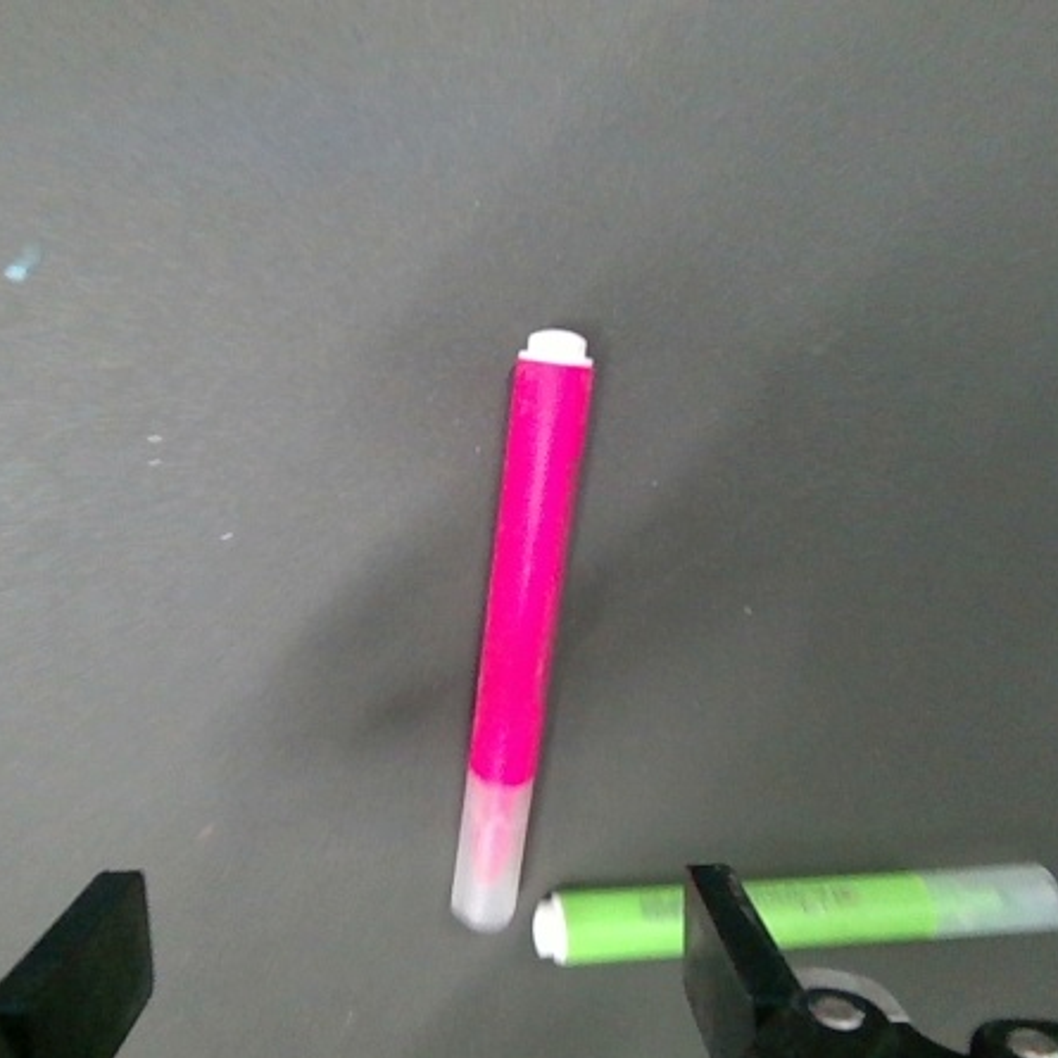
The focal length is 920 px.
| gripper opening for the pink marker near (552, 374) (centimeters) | 1.6 |
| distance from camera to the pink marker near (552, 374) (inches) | 7.3 |
